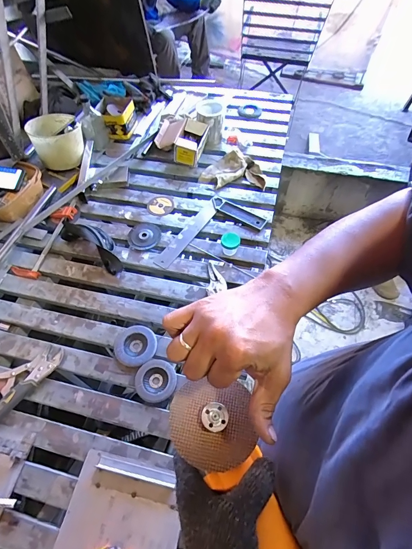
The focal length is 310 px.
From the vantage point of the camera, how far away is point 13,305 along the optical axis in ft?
2.49

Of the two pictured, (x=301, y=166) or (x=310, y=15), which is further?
(x=301, y=166)

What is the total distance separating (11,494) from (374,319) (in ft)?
5.33

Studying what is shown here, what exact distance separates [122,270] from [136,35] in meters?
0.97

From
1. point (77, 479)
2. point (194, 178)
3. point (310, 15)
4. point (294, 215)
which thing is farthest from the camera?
point (294, 215)

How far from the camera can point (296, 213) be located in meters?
2.05

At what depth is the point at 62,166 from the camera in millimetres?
984

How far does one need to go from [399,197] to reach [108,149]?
0.98 metres

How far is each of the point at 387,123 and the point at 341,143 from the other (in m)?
0.34

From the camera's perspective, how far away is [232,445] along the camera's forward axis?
322mm

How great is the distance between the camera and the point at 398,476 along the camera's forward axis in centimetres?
23.7

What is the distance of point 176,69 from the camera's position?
2.17 meters

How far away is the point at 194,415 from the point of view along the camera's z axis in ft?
1.11

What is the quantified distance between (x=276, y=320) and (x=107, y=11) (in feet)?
4.28

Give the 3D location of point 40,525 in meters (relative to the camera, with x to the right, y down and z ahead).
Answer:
(-0.286, 0.435, 0.520)

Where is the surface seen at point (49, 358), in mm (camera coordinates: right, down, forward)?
(-347, 187, 675)

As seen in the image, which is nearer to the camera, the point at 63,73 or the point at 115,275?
the point at 115,275

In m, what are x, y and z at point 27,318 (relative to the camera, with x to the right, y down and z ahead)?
(-0.434, 0.107, 0.738)

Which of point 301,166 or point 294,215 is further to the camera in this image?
point 294,215

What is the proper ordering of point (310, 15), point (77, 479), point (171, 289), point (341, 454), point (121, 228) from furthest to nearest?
point (310, 15) > point (121, 228) > point (171, 289) > point (77, 479) > point (341, 454)

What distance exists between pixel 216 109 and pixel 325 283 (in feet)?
3.11

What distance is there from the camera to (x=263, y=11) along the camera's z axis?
1.52 metres

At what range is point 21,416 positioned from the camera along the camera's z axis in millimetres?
625
